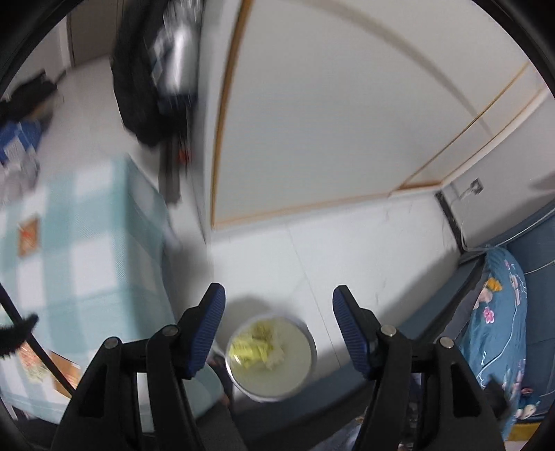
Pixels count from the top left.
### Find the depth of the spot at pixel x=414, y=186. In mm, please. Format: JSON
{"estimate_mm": 951}

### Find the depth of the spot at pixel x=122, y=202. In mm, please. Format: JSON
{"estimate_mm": 236}

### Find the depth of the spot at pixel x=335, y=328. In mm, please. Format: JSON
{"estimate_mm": 703}

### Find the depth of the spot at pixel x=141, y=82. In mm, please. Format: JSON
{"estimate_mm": 275}

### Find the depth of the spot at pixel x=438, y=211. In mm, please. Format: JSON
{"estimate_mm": 1230}

